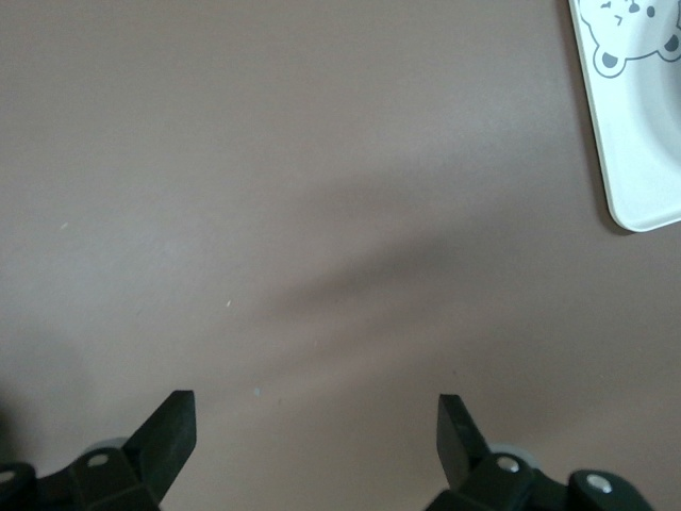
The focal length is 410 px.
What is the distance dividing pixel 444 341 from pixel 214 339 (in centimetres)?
21.4

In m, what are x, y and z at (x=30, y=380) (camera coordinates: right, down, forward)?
(-0.264, 0.102, 0.345)

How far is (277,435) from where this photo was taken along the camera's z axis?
1.247 ft

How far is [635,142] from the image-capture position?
41.1 cm

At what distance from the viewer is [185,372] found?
1.192 ft

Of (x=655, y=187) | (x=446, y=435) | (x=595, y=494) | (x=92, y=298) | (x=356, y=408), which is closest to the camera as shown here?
(x=595, y=494)

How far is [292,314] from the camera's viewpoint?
1.226 feet

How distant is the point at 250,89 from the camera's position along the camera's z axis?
1.161 ft

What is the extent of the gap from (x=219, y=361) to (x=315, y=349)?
86 millimetres

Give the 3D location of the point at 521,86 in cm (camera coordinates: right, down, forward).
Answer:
(17.0, -16.5, 39.0)

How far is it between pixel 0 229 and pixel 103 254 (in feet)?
0.26

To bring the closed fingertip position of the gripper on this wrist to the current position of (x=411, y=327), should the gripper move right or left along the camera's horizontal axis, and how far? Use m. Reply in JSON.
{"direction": "right", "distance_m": 0.074}

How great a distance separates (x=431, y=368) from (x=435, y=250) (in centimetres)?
11.4

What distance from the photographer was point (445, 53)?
0.38 meters

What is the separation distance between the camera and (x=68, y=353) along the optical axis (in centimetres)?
34.7

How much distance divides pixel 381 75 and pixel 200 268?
0.24 metres

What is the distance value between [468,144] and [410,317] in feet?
0.56

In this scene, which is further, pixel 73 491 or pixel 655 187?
pixel 655 187

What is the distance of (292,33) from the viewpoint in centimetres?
35.5

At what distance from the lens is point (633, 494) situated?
3.71 inches

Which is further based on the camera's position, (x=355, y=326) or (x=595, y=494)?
(x=355, y=326)

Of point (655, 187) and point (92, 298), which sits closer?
point (92, 298)

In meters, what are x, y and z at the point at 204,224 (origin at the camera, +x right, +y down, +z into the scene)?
(-0.120, -0.031, 0.356)

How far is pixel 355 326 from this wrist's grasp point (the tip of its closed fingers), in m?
0.22

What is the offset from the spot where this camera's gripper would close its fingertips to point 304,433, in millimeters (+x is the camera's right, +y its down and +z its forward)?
(-26, 100, 220)

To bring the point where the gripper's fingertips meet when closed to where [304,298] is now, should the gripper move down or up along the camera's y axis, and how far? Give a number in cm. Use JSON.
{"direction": "up", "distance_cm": 2.7}

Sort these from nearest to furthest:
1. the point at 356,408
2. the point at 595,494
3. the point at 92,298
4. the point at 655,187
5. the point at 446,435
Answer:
the point at 595,494 < the point at 446,435 < the point at 92,298 < the point at 356,408 < the point at 655,187
